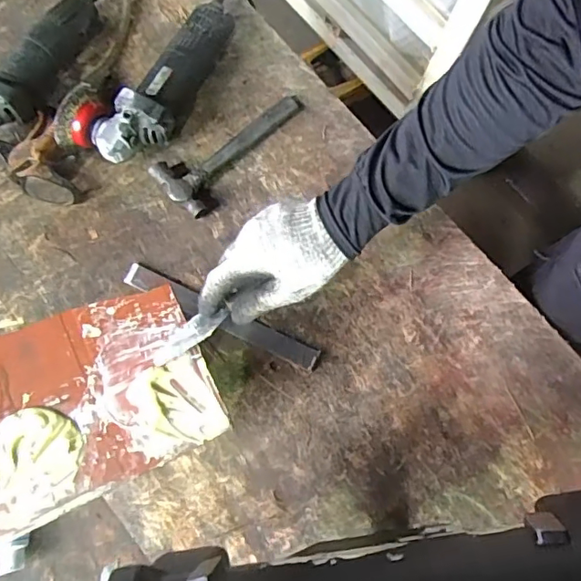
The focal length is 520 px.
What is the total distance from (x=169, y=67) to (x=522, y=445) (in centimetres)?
68.0

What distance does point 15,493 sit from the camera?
46.4 centimetres

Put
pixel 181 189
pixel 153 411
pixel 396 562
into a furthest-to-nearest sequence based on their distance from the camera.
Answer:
1. pixel 181 189
2. pixel 153 411
3. pixel 396 562

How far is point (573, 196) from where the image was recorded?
123.9cm

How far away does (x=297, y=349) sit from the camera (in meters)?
0.669

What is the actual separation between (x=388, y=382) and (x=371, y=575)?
32.3 cm

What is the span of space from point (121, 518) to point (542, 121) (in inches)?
23.52

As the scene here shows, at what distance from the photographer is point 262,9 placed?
1396 mm

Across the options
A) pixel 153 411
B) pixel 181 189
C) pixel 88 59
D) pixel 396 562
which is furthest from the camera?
pixel 88 59

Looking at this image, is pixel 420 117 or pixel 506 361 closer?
pixel 420 117

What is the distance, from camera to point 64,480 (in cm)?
46.7

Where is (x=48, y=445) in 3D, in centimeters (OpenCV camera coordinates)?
(-21.7, 13.9, 47.1)

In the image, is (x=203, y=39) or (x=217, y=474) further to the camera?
(x=203, y=39)

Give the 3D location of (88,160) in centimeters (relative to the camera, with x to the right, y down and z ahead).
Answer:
(-28.5, -18.4, 74.0)

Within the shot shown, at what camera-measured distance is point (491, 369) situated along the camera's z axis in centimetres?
67.7

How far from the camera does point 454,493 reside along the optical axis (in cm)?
64.3

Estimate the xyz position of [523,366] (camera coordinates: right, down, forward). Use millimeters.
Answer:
(308, 100, 678)

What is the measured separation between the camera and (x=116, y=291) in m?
0.695

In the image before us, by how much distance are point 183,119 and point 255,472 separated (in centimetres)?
49.3

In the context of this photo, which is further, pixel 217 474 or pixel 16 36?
pixel 16 36

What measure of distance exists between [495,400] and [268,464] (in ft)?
0.997

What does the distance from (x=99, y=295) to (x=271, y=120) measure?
338mm

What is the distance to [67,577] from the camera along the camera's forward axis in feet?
1.974
